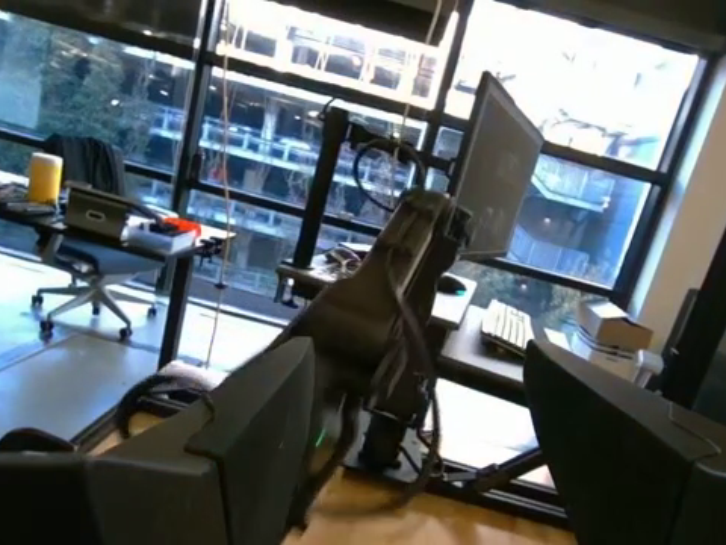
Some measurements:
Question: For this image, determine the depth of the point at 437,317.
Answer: Roughly 1.11 meters.

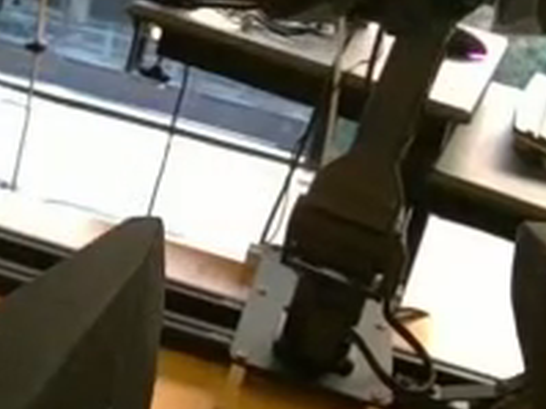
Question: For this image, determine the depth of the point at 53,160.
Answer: Roughly 2.93 meters.

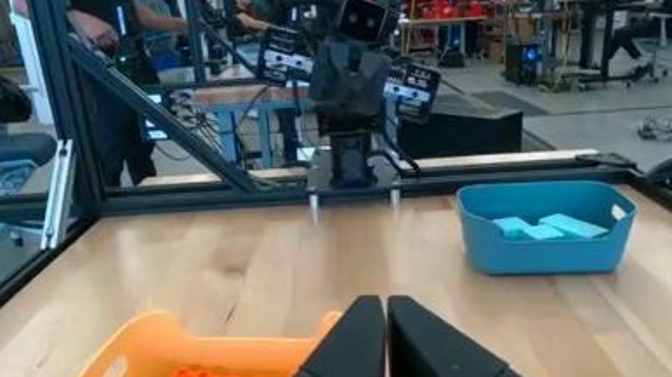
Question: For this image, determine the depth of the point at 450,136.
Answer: Roughly 2.63 meters.

